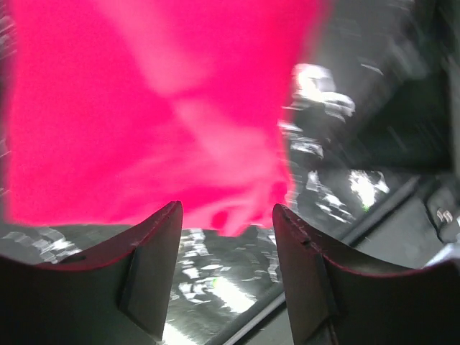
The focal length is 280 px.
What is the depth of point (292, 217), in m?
0.122
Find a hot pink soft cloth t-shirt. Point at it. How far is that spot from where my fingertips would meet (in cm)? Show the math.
Where the fingertips would meet: at (227, 211), depth ≈ 14.9 cm
Hot pink soft cloth t-shirt: at (144, 102), depth ≈ 20.4 cm
Forward = object depth − fingertip depth = 20.4 − 14.9 = 5.5 cm
Right of the fingertips ≈ -6.1 cm
Down from the fingertips ≈ -7.2 cm
Straight-line distance = √(forward² + right² + down²) = √(5.5² + (-6.1)² + (-7.2)²) = 10.9 cm
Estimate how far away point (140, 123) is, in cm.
20.6
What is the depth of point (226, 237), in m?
0.283
